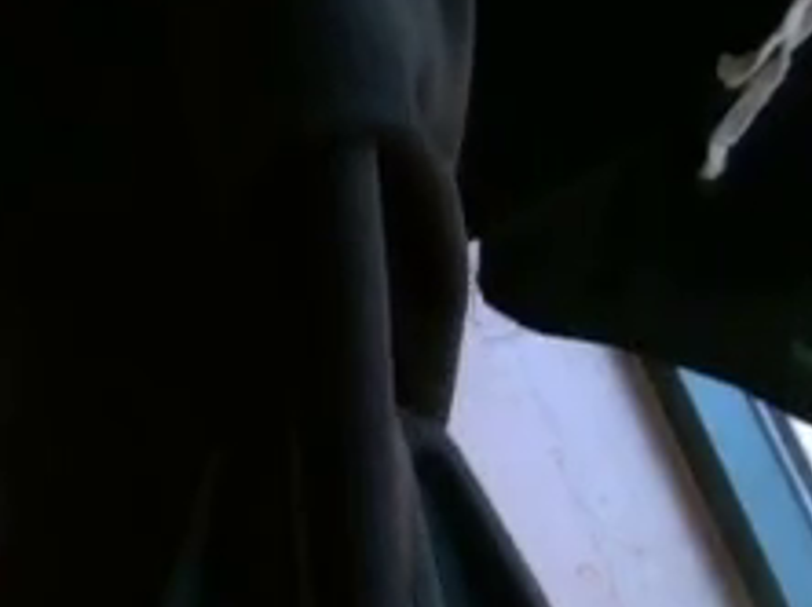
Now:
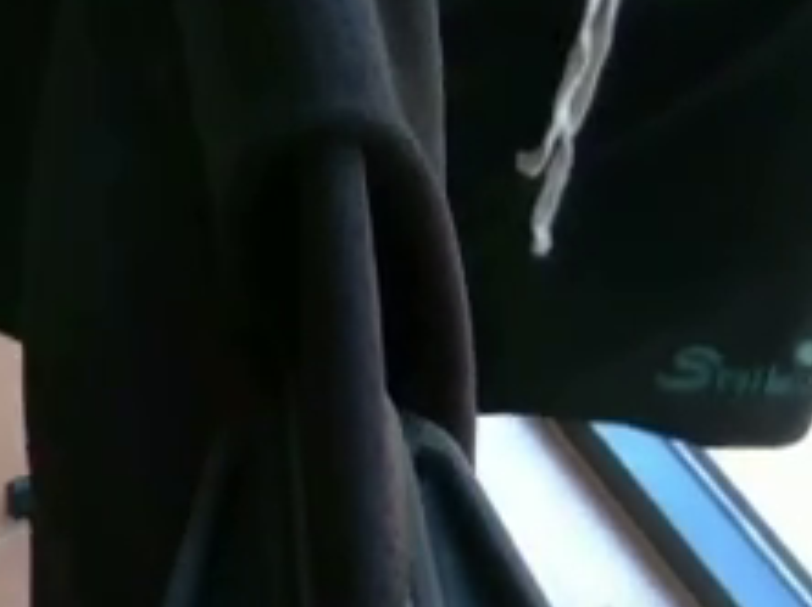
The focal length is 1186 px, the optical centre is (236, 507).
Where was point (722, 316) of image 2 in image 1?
out of view
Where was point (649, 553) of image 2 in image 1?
[693, 500]
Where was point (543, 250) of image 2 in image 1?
[712, 174]
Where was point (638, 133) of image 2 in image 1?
out of view
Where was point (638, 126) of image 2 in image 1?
out of view
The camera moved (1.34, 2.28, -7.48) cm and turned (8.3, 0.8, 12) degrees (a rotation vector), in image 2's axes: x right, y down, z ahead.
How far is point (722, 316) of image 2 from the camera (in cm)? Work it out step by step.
In image 1: out of view, so can't triangulate
Depth ≈ 59.4 cm
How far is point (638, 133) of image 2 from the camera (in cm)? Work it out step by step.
In image 1: out of view, so can't triangulate
Depth ≈ 51.6 cm
